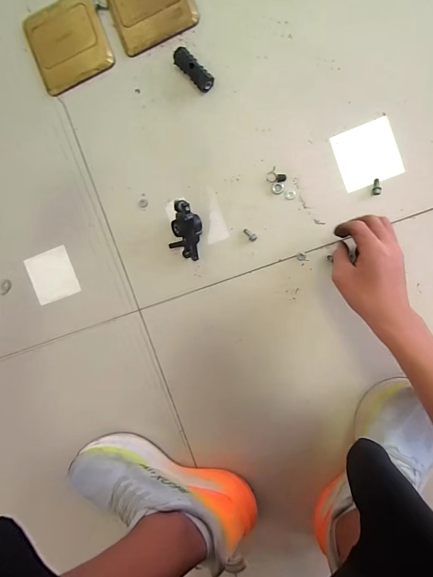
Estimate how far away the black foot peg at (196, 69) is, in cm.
43.9
